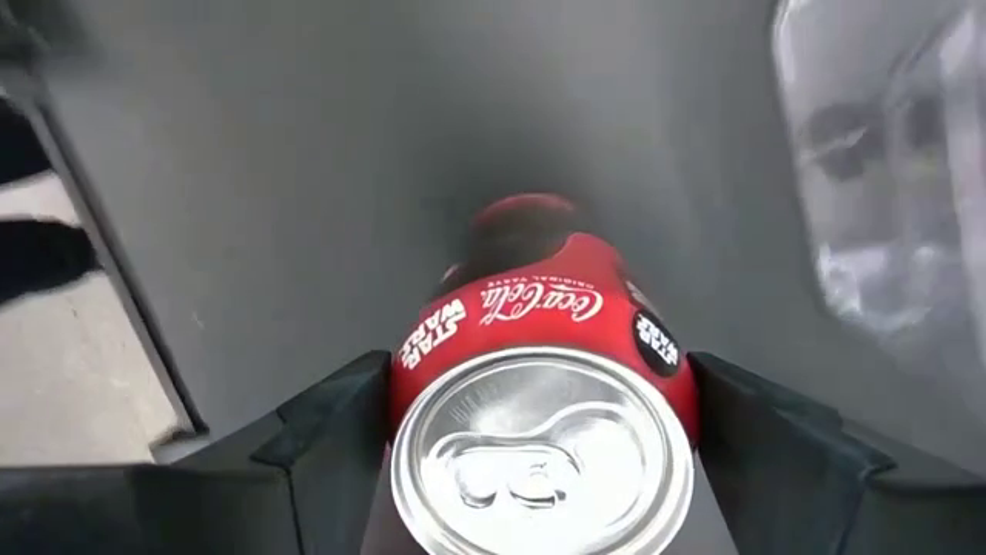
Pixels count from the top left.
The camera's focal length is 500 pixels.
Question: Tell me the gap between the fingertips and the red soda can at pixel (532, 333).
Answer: 1 inch.

